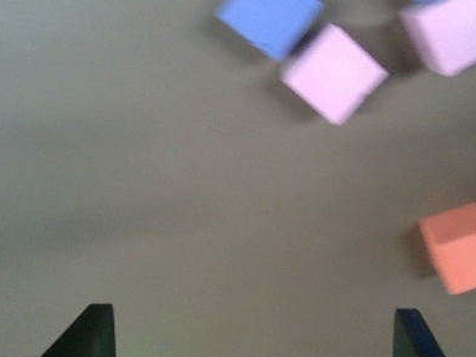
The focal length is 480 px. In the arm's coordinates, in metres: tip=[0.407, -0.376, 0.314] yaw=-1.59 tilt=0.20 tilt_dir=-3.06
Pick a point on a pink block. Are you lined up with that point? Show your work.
Pink block: at (461, 30)
Going straight down, the gripper lands at: (266, 124)
Error right in the picture ≈ 0.164 m
Error up in the picture ≈ 0.089 m
Picture right, in the arm's axes = (cos(yaw), sin(yaw)) = (cos(-1.59), sin(-1.59)) = (-0.019, -1.000)
Picture up, in the arm's axes = (-sin(yaw), cos(yaw)) = (1.000, -0.019)
Move = error right · picture right + error up · picture up = 0.164 · (-0.019, -1.000) + 0.089 · (1.000, -0.019) = (0.086, -0.166) m
Target = tip + move = (0.407, -0.376) + (0.086, -0.166) = (0.493, -0.542) m
Distance to move = √(0.086² + (-0.166)²) = 0.187 m
Lined up (within 0.02 m)? 0.187 ≥ 0.02, so no
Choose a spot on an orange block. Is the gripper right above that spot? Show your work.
Orange block: at (465, 239)
Going straight down, the gripper lands at: (266, 124)
Error right in the picture ≈ 0.187 m
Error up in the picture ≈ -0.106 m
Picture right, in the arm's axes = (cos(yaw), sin(yaw)) = (cos(-1.59), sin(-1.59)) = (-0.019, -1.000)
Picture up, in the arm's axes = (-sin(yaw), cos(yaw)) = (1.000, -0.019)
Move = error right · picture right + error up · picture up = 0.187 · (-0.019, -1.000) + (-0.106) · (1.000, -0.019) = (-0.110, -0.185) m
Target = tip + move = (0.407, -0.376) + (-0.110, -0.185) = (0.297, -0.561) m
Distance to move = √((-0.110)² + (-0.185)²) = 0.215 m
Lined up (within 0.02 m)? 0.215 ≥ 0.02, so no
